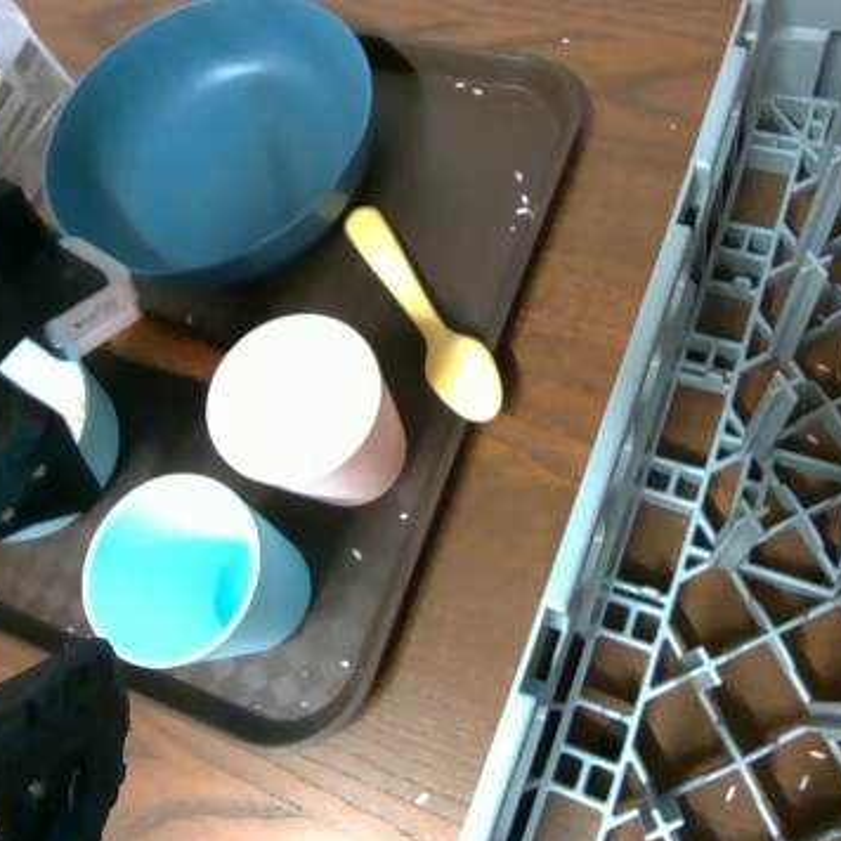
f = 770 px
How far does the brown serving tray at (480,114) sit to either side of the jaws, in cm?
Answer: 0.7 cm to the left
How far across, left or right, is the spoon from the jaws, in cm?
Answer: 1.6 cm to the left
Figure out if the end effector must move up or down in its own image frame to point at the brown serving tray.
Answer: up
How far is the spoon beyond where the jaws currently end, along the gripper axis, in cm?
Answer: approx. 29.3 cm
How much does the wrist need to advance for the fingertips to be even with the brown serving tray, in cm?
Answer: approx. 43.2 cm
